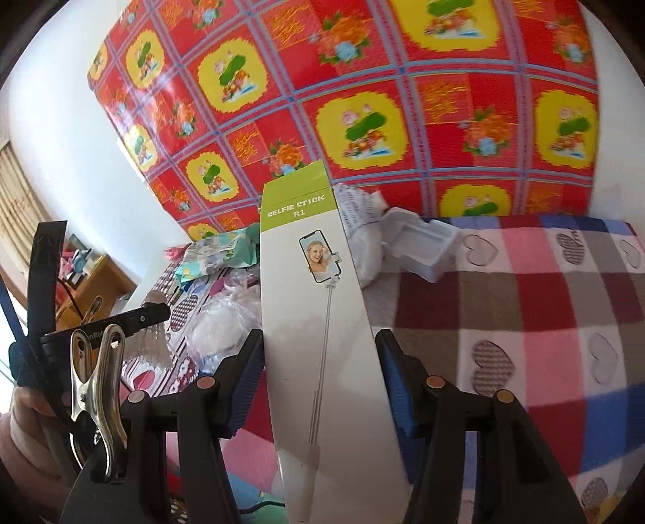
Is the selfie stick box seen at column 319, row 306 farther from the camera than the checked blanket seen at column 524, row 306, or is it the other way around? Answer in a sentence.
The more distant is the checked blanket.

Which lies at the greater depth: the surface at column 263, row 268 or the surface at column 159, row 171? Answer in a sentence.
The surface at column 159, row 171 is the more distant one.

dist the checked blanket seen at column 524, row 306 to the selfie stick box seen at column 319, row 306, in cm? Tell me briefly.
Estimated: 22.7 cm.

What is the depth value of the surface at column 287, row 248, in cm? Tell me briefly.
Roughly 13.3 cm.

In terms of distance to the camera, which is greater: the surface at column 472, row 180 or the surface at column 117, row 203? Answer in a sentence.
The surface at column 117, row 203 is the farther one.

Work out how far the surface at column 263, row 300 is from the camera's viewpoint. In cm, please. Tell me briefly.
Roughly 12.1 cm from the viewpoint.

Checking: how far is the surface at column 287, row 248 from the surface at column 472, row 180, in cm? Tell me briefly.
Straight line: 27.9 cm.

